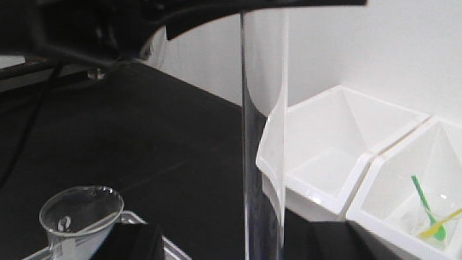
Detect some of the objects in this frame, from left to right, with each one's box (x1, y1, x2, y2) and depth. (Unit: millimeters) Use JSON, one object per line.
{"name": "white plastic bin", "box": [286, 86, 429, 221], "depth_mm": 709}
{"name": "green plastic utensil", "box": [411, 175, 446, 241], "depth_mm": 527}

